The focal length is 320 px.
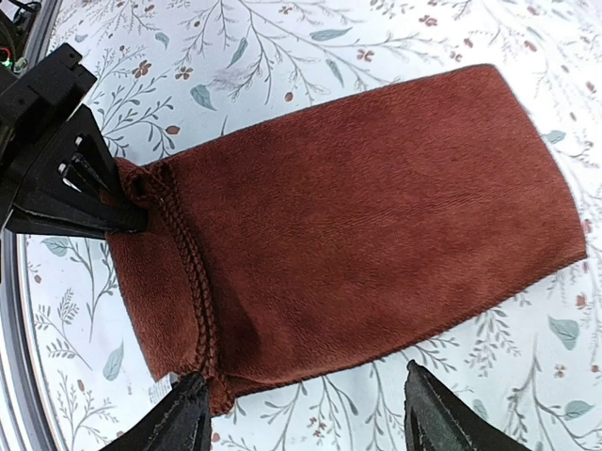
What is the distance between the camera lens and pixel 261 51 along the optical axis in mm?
221

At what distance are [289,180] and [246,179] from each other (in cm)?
2.5

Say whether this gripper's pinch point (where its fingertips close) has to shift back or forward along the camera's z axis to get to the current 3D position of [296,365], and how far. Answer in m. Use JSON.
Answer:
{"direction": "forward", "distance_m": 0.058}

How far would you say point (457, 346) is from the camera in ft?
0.517

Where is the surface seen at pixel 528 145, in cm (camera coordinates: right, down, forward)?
(14.9, -5.1, 17.1)

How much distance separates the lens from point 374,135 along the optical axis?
0.182m

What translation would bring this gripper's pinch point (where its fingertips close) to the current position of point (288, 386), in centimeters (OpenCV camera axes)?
(-0.9, 3.7, 6.5)

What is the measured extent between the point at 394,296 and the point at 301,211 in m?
0.067

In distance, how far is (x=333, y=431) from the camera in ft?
0.491

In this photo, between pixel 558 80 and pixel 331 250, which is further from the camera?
pixel 558 80

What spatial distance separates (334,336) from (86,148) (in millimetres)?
169

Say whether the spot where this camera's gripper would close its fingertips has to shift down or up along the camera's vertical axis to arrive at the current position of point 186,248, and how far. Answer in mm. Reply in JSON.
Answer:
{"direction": "up", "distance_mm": 39}

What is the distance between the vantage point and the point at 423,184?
171mm

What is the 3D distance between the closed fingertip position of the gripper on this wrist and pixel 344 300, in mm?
69

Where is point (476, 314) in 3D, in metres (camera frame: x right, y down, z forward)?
(0.095, 0.050, 0.152)

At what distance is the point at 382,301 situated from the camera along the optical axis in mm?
157

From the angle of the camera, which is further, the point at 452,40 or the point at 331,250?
the point at 452,40

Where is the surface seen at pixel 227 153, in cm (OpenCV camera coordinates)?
(-4.5, -4.2, 18.7)

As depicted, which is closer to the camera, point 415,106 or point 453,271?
point 453,271

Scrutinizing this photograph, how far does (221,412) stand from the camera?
141 mm

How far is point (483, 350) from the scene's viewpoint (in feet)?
0.509

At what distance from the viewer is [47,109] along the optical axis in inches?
3.88

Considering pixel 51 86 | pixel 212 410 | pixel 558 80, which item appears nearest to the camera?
pixel 51 86

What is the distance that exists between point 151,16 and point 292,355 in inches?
12.79

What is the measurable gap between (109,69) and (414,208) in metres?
0.280

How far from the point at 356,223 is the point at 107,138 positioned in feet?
0.641

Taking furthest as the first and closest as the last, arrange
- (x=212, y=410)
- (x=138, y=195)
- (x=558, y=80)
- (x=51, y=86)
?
(x=558, y=80), (x=138, y=195), (x=212, y=410), (x=51, y=86)
